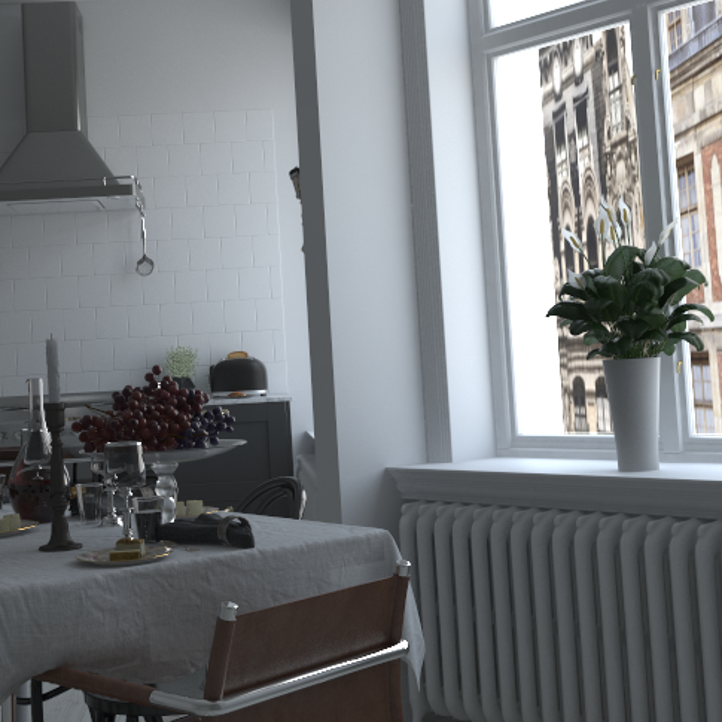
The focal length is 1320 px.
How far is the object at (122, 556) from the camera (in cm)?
249.9
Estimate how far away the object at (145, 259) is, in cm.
681.4
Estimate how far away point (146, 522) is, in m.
2.683
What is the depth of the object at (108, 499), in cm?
334.1
